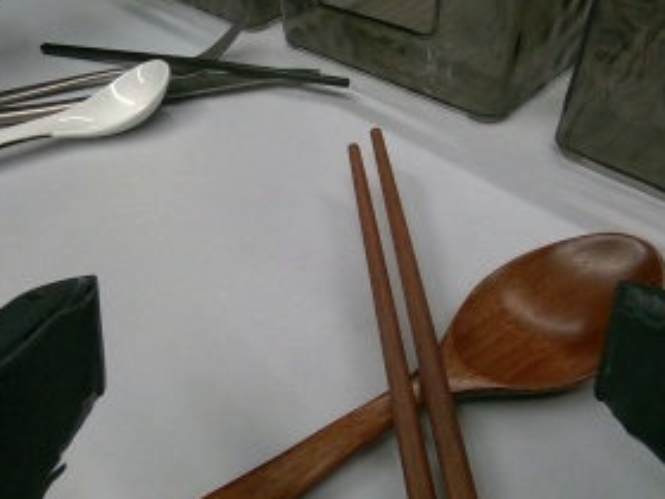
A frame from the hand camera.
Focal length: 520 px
Prompt: I'd like the distance from the camera to the brown wooden spoon near (556,310). Answer in centimetres. Answer in JSON.
Response: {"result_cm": 15.0}

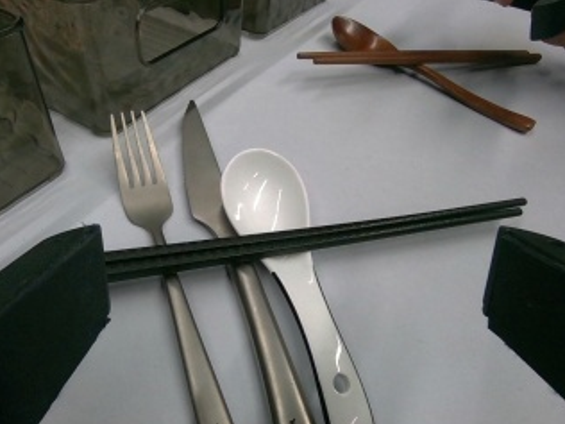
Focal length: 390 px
Prompt: I'd like the distance from the camera to the steel fork near (145,194). Answer in centimetres. Answer in JSON.
Response: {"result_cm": 19.4}

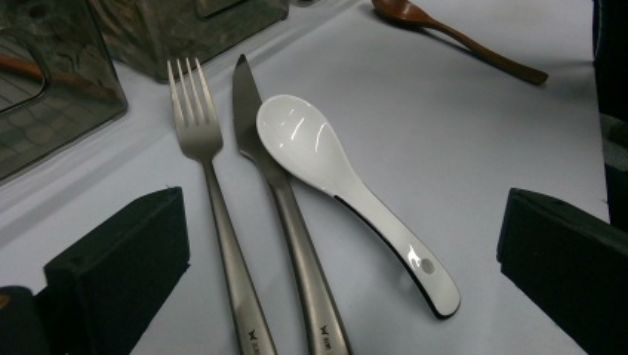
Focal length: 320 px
Prompt: I'd like the distance from the camera to the fork near (215,193). Answer in centimetres. Answer in JSON.
Response: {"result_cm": 15.6}

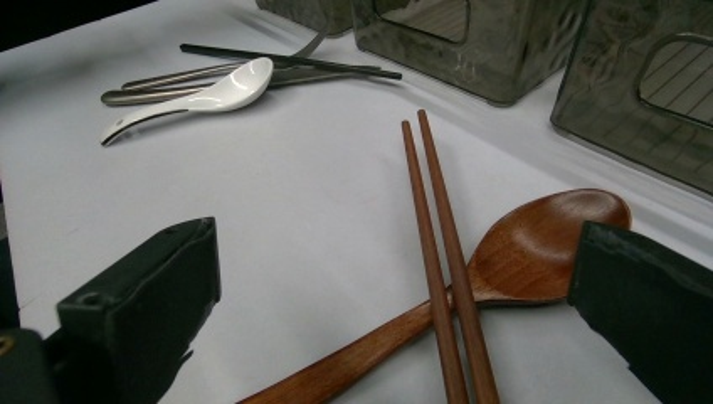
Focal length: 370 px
Prompt: I'd like the distance from the camera to the brown wooden spoon near (540,244). Answer in centimetres. Answer in JSON.
Response: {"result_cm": 14.3}

